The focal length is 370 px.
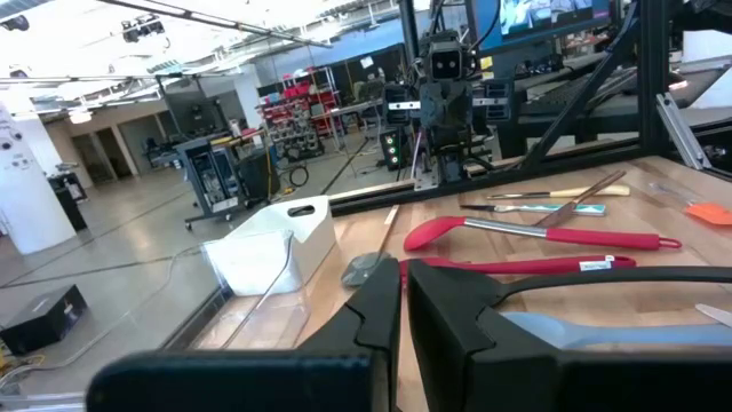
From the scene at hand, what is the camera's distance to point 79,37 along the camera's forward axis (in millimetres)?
3850

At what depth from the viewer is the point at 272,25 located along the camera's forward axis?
423.0 cm

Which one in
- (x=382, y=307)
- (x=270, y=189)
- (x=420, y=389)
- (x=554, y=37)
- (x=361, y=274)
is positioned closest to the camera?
(x=382, y=307)

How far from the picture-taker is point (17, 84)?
12.654 feet

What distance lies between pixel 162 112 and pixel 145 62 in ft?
1.905

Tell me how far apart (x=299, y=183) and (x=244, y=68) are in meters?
1.923

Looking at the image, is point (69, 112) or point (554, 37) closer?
point (554, 37)

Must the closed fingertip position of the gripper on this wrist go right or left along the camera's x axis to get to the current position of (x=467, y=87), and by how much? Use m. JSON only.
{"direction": "right", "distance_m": 0.126}

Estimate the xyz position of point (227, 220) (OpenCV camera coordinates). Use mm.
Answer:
(-1144, 88, 2973)

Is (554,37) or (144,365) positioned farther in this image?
(554,37)

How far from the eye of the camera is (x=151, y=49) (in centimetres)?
408.1

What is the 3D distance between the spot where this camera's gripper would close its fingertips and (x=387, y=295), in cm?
3.0

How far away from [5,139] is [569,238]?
15.201 ft

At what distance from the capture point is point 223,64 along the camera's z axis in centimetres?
429.0

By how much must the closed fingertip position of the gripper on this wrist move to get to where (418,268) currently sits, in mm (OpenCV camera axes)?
(3, -4, -12)

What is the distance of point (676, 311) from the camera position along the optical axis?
0.256 m

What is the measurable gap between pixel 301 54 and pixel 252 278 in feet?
14.588

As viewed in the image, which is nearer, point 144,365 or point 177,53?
point 144,365

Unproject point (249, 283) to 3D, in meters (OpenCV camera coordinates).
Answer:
(-0.145, 0.090, 0.450)

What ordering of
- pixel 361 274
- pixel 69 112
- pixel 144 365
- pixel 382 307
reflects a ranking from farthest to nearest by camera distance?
1. pixel 69 112
2. pixel 361 274
3. pixel 382 307
4. pixel 144 365

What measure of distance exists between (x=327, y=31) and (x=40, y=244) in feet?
12.214

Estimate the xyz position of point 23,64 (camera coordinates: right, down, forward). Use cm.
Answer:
(-357.7, -149.6, 380.0)

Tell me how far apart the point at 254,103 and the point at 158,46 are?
1.171 meters

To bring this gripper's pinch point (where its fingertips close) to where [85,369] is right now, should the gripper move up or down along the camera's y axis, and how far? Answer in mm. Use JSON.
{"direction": "down", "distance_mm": 723}

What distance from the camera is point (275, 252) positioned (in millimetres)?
436

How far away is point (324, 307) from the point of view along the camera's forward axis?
0.369 m

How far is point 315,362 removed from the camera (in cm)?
3.6
